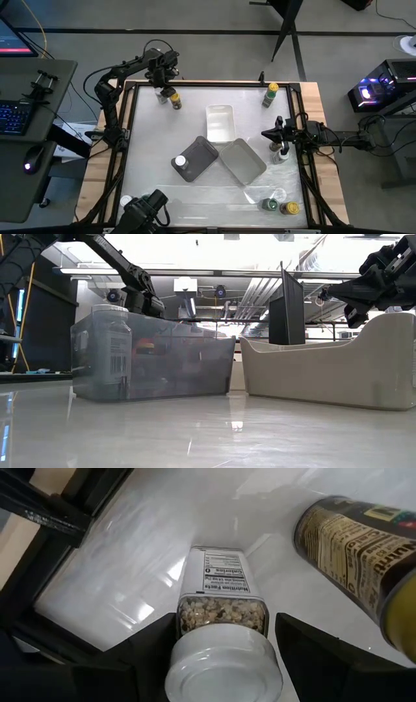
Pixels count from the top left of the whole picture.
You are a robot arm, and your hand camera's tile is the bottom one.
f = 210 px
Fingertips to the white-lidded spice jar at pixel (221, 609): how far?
1.2 inches.
